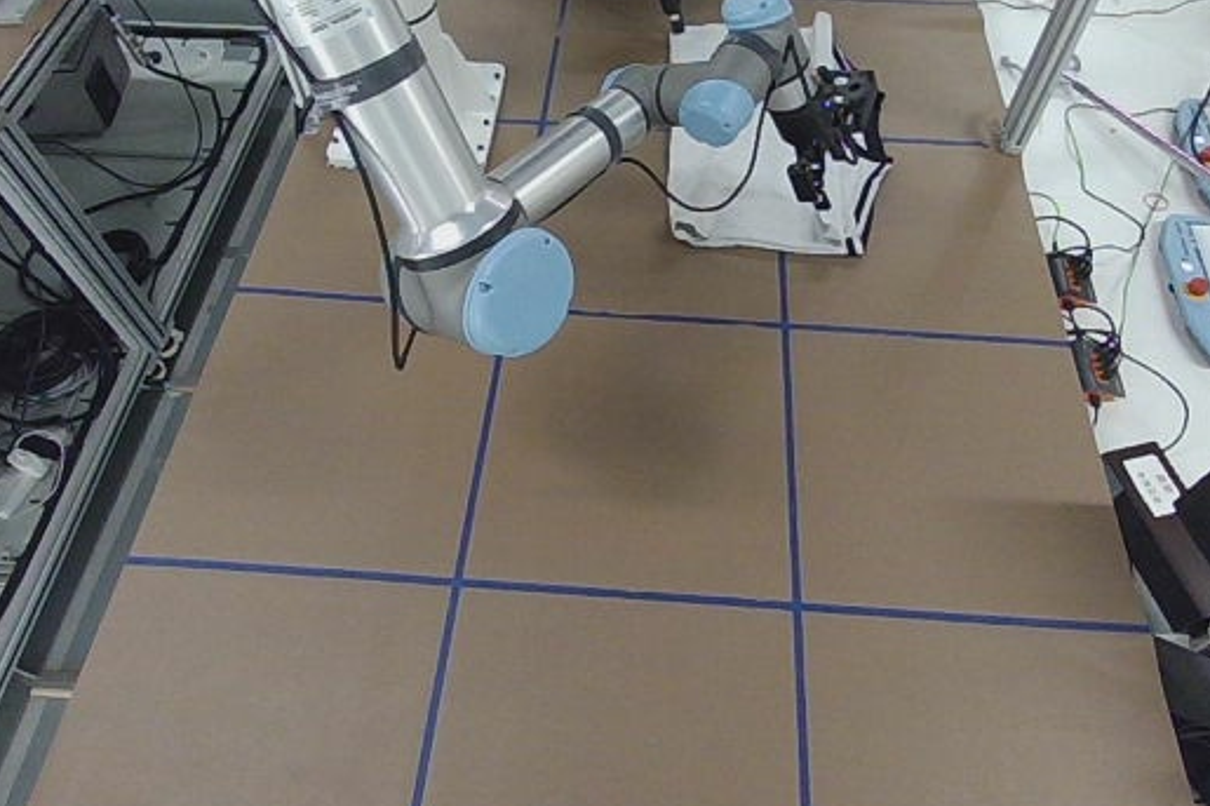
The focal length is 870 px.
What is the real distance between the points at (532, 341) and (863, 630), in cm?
53.0
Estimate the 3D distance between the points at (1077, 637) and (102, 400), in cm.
199.2
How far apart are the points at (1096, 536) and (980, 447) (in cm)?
16.5
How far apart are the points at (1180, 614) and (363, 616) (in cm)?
99.5
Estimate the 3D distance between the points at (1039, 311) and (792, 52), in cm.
55.2
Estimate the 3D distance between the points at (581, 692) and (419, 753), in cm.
18.0
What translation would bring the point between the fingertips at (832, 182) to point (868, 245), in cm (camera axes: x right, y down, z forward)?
7.6, 8.0, 9.3
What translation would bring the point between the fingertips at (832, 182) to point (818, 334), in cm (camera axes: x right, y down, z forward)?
-1.9, 21.6, 0.4
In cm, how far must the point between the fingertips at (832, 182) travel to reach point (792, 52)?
24.9
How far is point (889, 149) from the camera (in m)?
1.450
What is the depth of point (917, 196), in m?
1.392
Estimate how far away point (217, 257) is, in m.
2.401
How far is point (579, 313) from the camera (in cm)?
125.1
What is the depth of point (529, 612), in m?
1.005
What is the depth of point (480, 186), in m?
0.740
